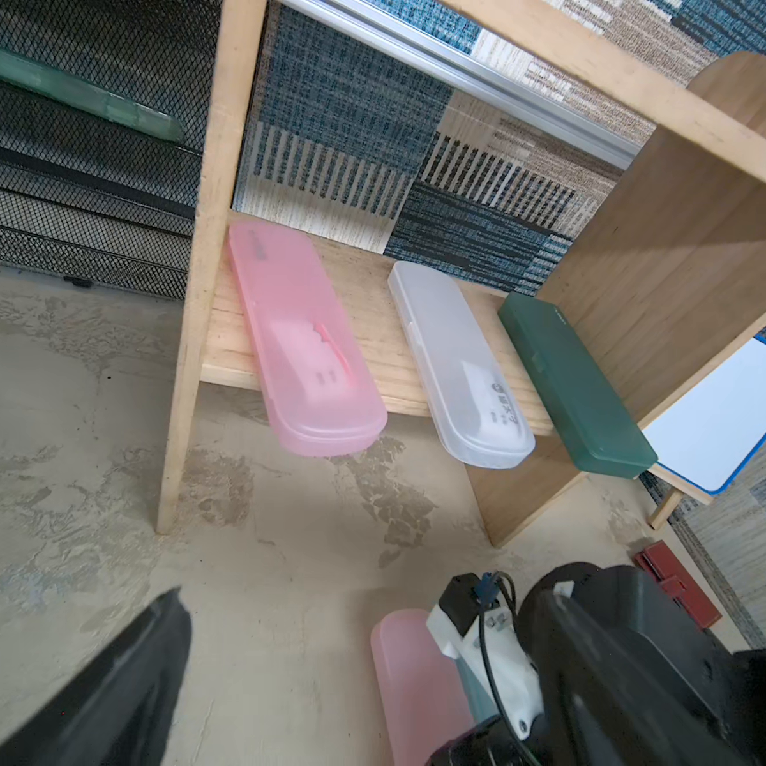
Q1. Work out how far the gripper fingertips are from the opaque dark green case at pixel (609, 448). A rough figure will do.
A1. 31 centimeters.

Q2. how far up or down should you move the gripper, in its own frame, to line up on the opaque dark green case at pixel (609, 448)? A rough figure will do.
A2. Down: 11 centimeters.

